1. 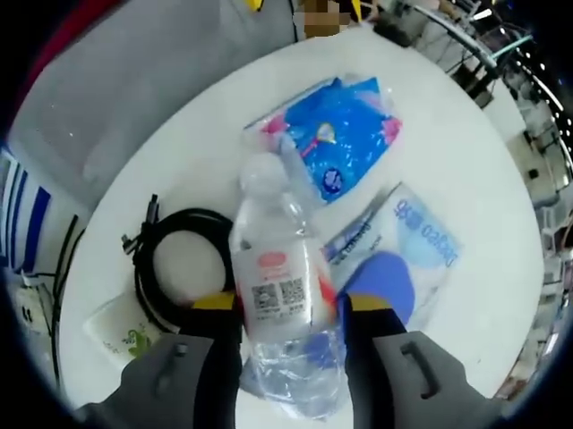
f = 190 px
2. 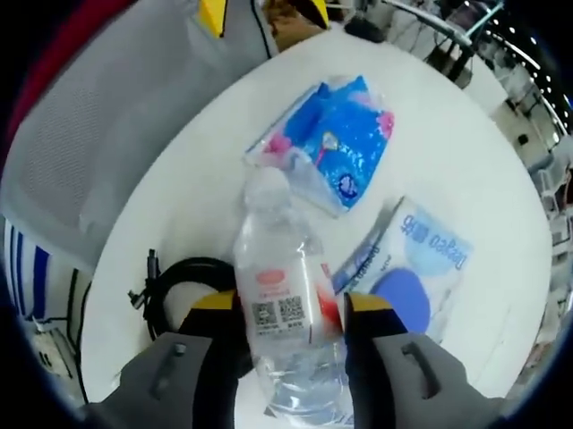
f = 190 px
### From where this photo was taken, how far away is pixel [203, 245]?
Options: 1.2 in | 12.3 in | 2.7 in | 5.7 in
5.7 in

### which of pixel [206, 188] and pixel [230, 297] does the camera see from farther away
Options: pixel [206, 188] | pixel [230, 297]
pixel [206, 188]

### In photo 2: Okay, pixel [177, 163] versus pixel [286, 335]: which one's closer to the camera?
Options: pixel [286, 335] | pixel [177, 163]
pixel [286, 335]

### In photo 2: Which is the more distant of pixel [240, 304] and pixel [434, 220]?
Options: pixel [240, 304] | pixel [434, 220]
pixel [434, 220]

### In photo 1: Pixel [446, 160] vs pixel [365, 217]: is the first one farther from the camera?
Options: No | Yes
Yes

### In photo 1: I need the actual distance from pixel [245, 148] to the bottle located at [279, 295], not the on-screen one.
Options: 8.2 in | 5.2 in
5.2 in

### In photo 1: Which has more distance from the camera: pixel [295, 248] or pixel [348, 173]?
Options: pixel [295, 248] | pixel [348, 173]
pixel [348, 173]

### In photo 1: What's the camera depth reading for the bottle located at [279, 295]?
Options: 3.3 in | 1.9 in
3.3 in

